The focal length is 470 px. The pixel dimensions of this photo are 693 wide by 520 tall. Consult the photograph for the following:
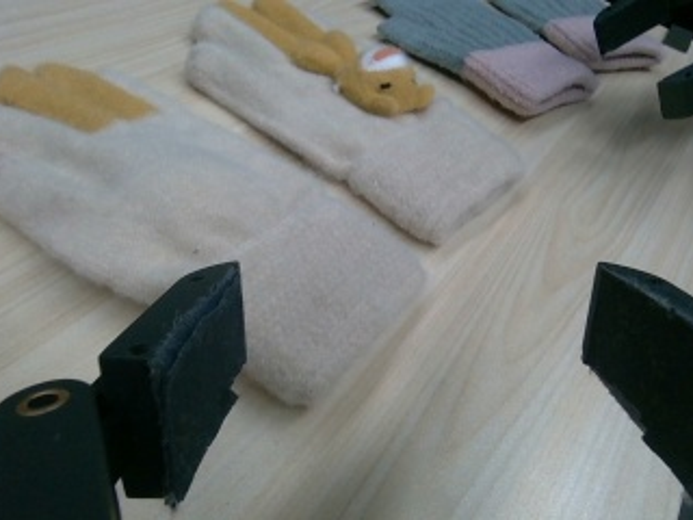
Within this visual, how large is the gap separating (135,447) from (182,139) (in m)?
0.156

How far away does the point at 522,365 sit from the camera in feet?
0.550

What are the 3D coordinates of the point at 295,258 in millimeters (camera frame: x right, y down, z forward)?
(-17, 0, 158)

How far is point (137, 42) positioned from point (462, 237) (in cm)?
20.6

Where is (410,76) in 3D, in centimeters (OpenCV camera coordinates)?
(3.2, -9.1, 23.2)

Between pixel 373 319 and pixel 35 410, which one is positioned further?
pixel 373 319

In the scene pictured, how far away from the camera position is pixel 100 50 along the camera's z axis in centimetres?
25.3

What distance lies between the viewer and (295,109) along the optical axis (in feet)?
0.742

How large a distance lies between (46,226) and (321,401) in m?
0.114

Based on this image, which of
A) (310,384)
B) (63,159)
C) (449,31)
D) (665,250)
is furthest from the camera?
(449,31)

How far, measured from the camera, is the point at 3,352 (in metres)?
0.149

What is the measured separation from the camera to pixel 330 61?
0.245m

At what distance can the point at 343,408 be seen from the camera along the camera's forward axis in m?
0.150

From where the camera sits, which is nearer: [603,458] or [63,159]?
[603,458]

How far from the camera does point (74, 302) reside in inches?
6.38

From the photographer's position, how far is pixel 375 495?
0.445 ft

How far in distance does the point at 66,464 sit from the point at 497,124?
10.17 inches
